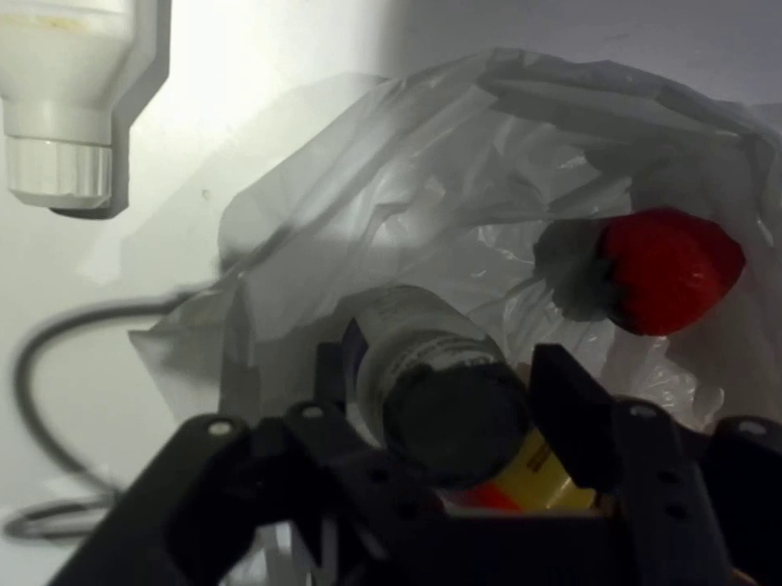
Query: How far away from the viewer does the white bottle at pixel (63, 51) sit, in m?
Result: About 0.176 m from the camera.
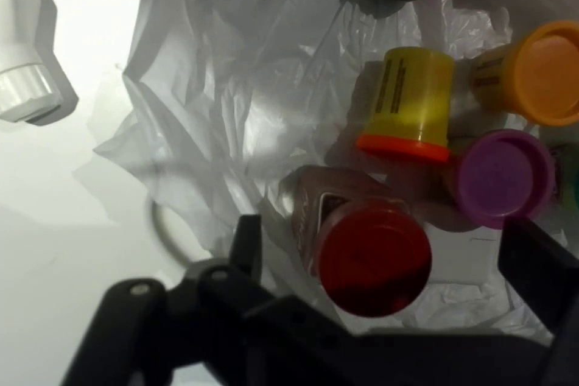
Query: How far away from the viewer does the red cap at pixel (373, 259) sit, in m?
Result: About 0.170 m from the camera.
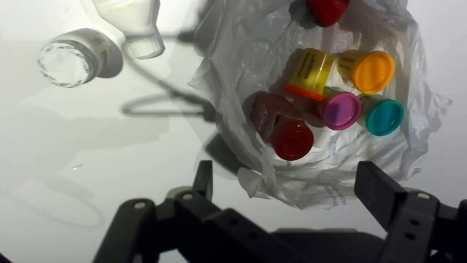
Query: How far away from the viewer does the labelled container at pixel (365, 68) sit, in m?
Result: About 0.322 m from the camera.
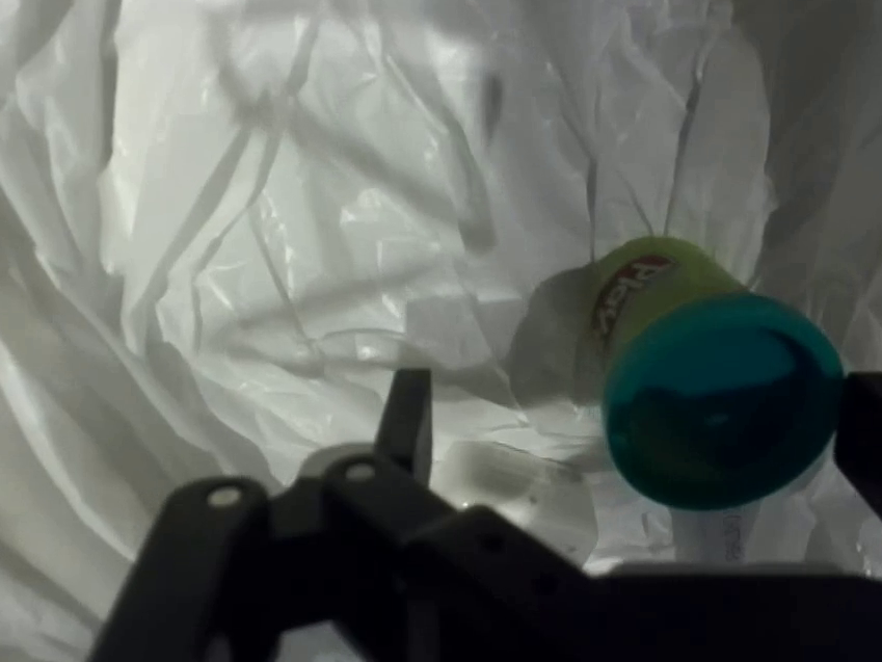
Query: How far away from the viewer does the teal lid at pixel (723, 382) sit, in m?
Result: About 0.155 m from the camera.
